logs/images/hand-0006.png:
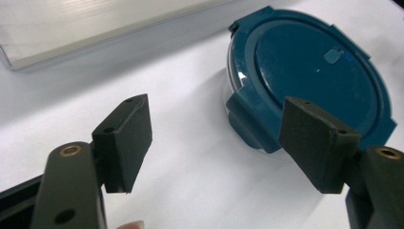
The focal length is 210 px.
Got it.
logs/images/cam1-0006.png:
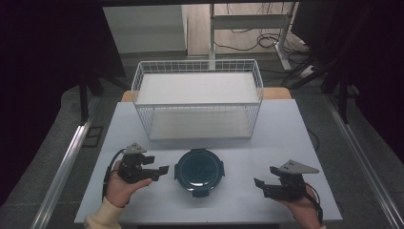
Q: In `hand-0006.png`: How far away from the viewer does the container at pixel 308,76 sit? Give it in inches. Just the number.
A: 6.6
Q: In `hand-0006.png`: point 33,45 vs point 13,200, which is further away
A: point 33,45
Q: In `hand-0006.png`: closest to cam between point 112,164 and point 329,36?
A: point 112,164
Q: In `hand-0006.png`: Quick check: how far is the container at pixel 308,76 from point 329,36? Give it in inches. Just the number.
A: 2.6
